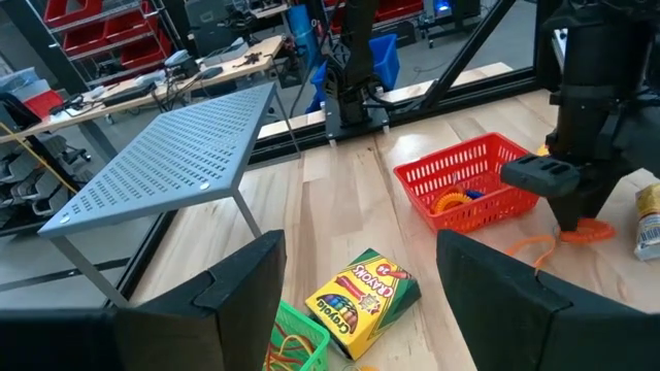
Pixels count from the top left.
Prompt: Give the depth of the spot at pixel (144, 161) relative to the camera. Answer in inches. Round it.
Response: 18

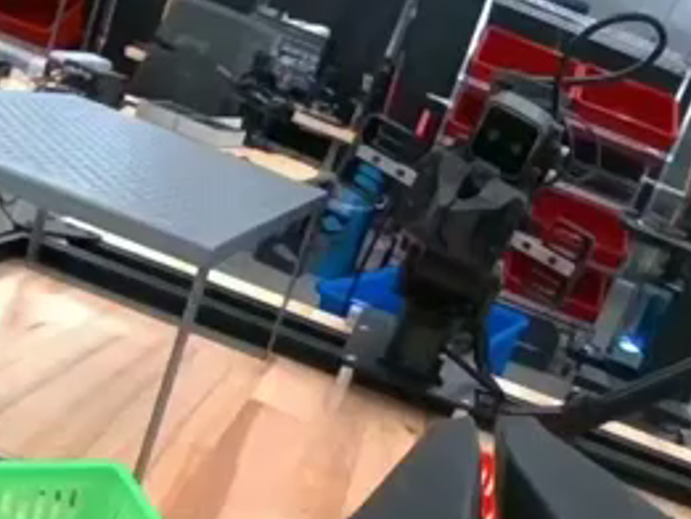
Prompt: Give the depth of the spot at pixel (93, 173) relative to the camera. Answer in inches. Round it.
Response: 19

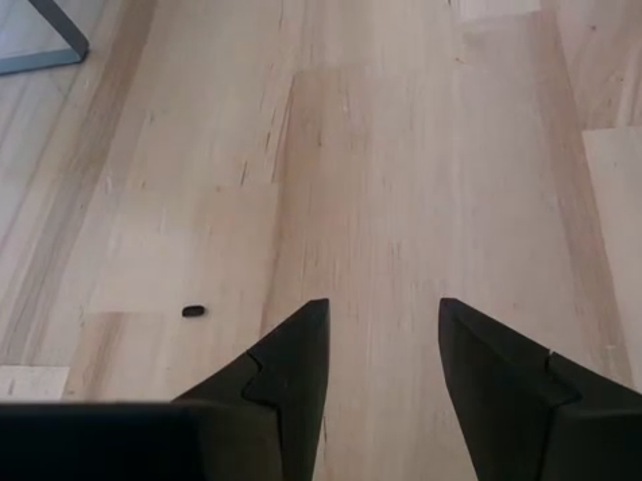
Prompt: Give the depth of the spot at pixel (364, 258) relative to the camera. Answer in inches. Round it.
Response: 7

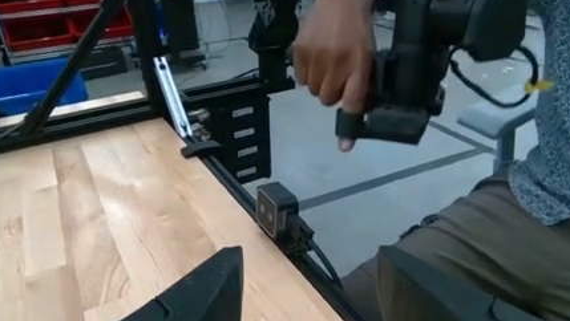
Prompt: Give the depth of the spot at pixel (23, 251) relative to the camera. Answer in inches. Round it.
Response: 18

